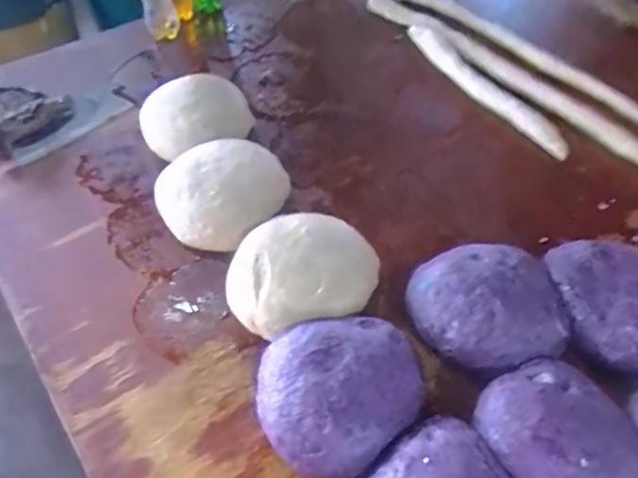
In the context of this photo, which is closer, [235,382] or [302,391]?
[302,391]

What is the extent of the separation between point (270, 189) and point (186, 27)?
0.53m

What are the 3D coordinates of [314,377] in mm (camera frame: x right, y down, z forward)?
(-4, 134, 502)

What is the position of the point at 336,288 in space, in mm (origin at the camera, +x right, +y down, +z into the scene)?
(19, 55, 587)

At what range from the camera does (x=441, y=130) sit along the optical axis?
780mm

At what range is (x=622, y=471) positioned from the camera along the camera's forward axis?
1.479ft

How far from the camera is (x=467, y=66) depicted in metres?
0.85

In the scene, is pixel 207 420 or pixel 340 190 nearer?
pixel 207 420

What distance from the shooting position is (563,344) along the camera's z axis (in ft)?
1.79

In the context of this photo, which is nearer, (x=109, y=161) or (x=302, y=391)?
(x=302, y=391)

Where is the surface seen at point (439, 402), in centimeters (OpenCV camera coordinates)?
(12.7, 17.2, 55.3)

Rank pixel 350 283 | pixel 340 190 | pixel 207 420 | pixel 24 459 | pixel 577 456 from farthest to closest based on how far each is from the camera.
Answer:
pixel 24 459
pixel 340 190
pixel 350 283
pixel 207 420
pixel 577 456

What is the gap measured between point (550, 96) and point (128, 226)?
2.101 feet

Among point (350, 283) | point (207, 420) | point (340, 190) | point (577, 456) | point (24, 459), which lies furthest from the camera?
point (24, 459)

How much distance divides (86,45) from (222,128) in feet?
1.13

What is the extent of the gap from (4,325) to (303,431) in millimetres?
1411

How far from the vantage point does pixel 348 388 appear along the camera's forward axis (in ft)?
1.63

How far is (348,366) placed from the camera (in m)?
0.51

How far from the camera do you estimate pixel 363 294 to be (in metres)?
0.61

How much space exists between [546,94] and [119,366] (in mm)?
707

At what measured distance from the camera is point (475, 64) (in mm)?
851

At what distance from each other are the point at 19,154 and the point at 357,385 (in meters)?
0.64

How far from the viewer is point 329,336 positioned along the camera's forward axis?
1.741 ft
